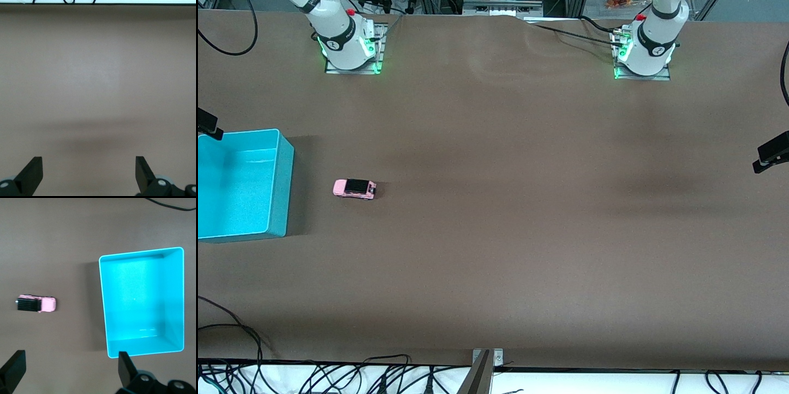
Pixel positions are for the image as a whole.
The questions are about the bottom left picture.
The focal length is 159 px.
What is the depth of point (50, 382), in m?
0.622
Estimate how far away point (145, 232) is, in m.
0.522
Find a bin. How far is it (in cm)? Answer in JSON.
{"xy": [140, 253], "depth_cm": 44.4}
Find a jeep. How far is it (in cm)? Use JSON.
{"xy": [37, 304], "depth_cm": 54.7}
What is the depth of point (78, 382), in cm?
61.9
